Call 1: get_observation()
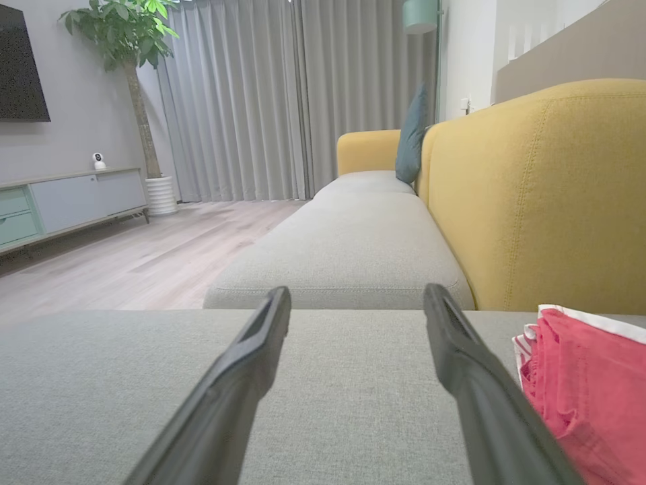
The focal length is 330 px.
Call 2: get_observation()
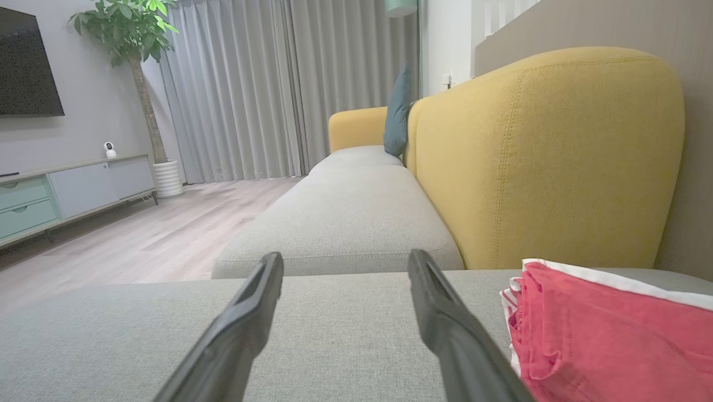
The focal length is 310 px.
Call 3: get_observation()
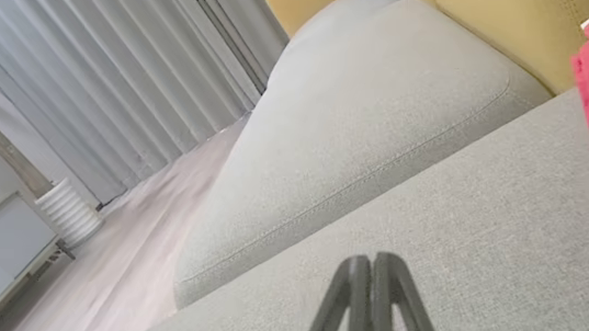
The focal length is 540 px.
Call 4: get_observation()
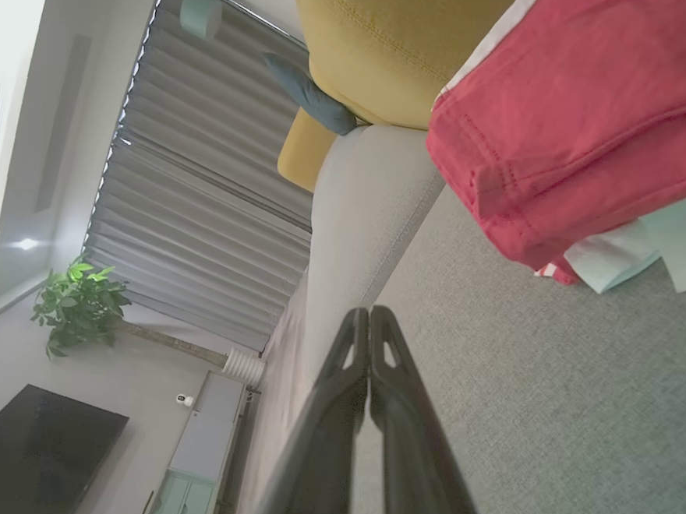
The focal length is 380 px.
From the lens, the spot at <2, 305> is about 11.0 ft away.
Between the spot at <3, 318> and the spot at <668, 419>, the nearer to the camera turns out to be the spot at <668, 419>.
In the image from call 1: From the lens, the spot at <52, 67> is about 8.8 ft away.
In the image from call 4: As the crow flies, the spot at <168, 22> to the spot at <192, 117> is 2.4 ft.
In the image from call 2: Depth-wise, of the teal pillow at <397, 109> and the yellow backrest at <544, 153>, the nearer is the yellow backrest.
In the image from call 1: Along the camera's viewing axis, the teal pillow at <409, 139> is 5.9 ft out.
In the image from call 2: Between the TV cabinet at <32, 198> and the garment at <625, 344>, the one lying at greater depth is the TV cabinet.
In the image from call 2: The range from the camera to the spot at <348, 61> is 11.9 ft.
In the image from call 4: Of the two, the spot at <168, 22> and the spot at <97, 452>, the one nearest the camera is the spot at <97, 452>.
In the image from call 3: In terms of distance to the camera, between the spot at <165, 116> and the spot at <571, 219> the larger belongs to the spot at <165, 116>.
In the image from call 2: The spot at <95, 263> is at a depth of 5.3 ft.
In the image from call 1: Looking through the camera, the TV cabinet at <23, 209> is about 6.9 ft away.
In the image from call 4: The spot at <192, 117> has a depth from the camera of 12.0 ft.
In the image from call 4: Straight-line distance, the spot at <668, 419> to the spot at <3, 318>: 14.2 ft.
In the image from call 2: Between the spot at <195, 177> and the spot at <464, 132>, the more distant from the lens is the spot at <195, 177>.
